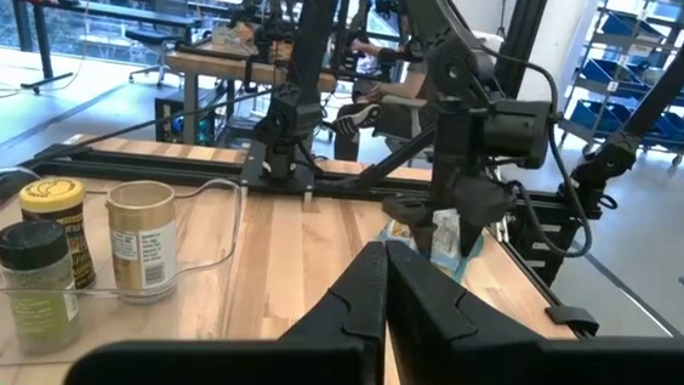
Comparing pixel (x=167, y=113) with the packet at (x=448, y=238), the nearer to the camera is the packet at (x=448, y=238).
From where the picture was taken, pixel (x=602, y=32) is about 11.8 ft away.
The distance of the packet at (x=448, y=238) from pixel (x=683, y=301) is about 7.7 ft.
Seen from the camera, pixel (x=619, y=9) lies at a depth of 11.6 ft.
